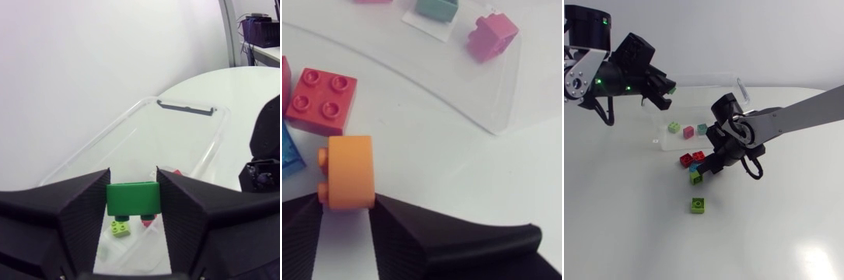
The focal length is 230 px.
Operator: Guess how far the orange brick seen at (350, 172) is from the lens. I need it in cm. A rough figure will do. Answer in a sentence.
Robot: The orange brick seen at (350, 172) appears at a camera distance of 9 centimetres.
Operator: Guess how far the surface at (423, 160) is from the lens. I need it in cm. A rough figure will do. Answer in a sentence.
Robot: The surface at (423, 160) appears at a camera distance of 14 centimetres.
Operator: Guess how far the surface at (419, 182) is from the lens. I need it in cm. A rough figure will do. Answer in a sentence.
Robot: The surface at (419, 182) appears at a camera distance of 13 centimetres.
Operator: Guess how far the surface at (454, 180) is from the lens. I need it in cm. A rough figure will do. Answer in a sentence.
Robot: The surface at (454, 180) appears at a camera distance of 14 centimetres.
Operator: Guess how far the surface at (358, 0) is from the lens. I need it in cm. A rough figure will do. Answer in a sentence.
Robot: The surface at (358, 0) appears at a camera distance of 16 centimetres.
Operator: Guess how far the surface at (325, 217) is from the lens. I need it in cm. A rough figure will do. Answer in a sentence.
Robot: The surface at (325, 217) appears at a camera distance of 11 centimetres.
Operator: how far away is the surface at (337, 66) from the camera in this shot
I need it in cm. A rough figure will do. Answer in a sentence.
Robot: The distance between the camera and the surface at (337, 66) comes out to 14 centimetres.
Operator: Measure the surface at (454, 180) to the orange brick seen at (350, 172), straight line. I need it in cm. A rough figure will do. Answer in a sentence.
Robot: The surface at (454, 180) and the orange brick seen at (350, 172) sit about 7 centimetres from each other.
